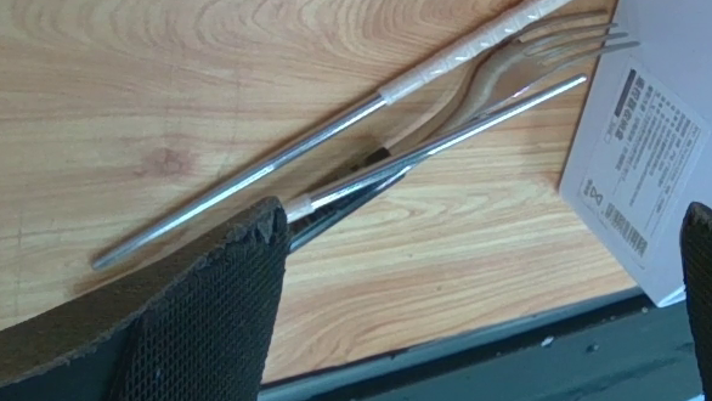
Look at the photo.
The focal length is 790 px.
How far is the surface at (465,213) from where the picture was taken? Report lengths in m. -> 0.329
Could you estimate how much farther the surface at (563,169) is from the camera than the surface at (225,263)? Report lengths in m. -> 0.218
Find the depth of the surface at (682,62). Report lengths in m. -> 0.260
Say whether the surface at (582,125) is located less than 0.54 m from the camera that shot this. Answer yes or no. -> Yes.
